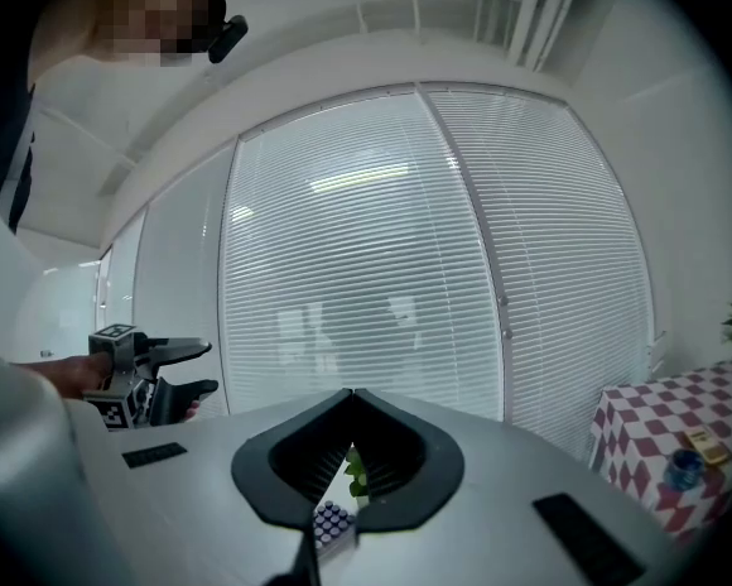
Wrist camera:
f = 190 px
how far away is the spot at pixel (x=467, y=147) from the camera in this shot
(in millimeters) 606 millimeters, roughly.
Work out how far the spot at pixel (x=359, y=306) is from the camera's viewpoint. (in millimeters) About 610 millimeters.
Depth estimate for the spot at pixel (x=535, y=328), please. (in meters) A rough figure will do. Estimated at 0.51 meters.
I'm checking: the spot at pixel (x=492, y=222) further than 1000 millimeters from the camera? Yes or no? no
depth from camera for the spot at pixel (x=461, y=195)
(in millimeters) Maybe 596 millimeters.
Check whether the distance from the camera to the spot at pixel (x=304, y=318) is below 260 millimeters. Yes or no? no
